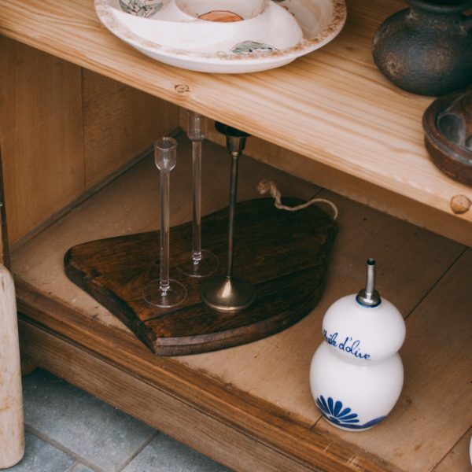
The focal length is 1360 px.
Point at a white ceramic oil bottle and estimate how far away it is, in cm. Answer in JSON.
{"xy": [359, 359], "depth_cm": 146.4}
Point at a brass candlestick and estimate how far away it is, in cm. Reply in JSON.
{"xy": [230, 284], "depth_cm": 167.0}
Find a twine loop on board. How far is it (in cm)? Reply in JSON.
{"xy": [278, 202], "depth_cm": 183.3}
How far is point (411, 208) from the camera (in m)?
1.856
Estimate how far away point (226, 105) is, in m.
1.361
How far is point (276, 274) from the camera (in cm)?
171.8
